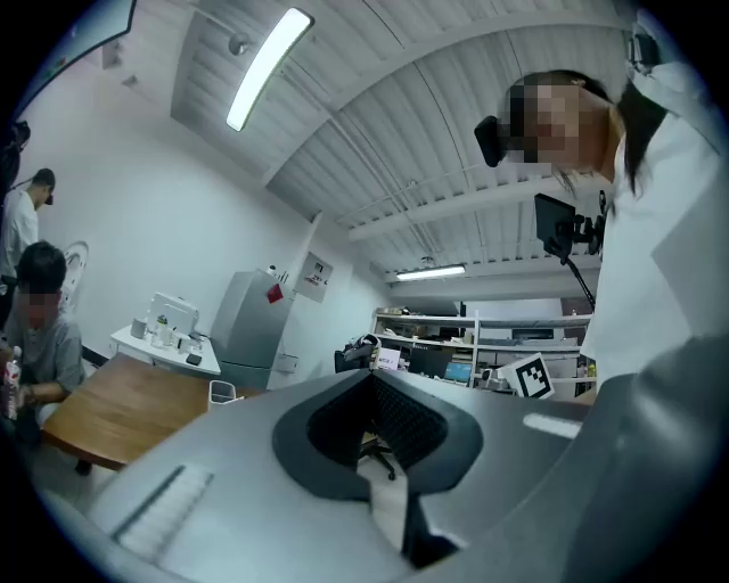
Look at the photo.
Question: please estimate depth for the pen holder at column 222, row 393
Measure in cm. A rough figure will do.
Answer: 47cm

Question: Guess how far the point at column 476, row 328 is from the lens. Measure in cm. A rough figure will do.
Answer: 239cm

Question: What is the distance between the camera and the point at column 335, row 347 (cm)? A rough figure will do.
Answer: 258cm

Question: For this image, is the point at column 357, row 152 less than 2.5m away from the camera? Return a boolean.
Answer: true

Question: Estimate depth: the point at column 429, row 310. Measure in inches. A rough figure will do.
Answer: 174in

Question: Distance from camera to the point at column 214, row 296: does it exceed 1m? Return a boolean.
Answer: true

